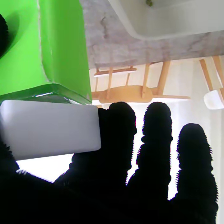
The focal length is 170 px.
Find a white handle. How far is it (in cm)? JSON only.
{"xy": [50, 131], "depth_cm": 8.2}
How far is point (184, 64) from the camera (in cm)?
46.1
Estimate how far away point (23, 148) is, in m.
0.075
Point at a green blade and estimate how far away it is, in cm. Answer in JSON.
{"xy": [33, 47], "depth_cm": 9.6}
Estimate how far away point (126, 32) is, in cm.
33.5
